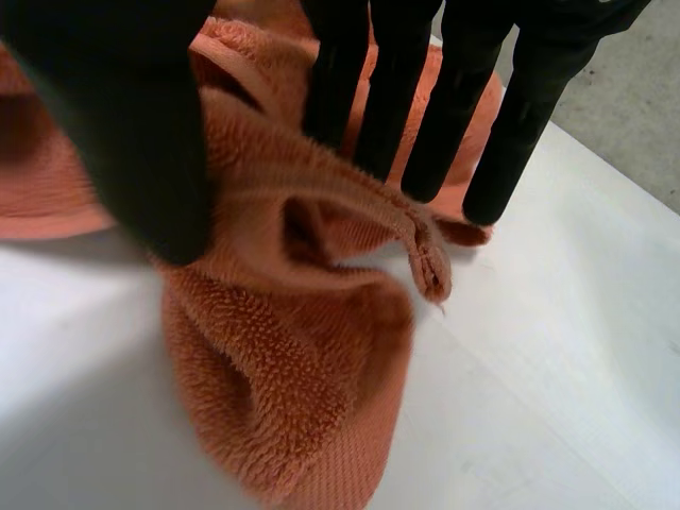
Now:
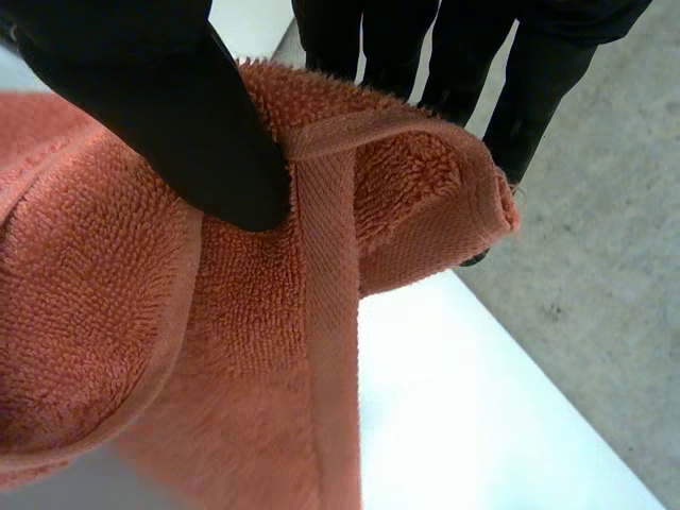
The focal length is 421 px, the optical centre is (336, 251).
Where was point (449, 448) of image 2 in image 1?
[517, 190]
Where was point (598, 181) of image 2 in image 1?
out of view
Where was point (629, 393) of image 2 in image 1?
[671, 137]
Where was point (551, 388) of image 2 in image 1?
[591, 154]
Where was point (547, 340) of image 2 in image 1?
[582, 108]
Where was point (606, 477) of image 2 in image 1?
[653, 214]
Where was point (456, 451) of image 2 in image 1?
[523, 191]
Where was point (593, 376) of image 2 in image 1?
[632, 131]
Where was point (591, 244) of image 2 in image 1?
out of view
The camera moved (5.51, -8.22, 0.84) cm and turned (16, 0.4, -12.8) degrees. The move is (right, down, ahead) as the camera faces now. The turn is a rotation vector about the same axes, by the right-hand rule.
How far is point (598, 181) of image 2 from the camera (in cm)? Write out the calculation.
In image 1: out of view, so can't triangulate
Estimated depth ≈ 56.5 cm
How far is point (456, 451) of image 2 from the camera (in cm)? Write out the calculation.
In image 1: (523, 191)
Lens distortion: small
With the camera's turn undone = (523, 191) rotated by (-16, -0.4, 12.8) degrees = (517, 352)
Shift in y = 352 - 451 = -99 px
Pixels from centre = 352 - 251 = 101 px
Depth = (focal length × move down - pixels from centre × move ahead) / shift = (421 × (-8.22) - 101 × 0.84) / (-99) = (-3460.62 - 84.84) / (-99) = -3545.46 / (-99) = 35.8 cm
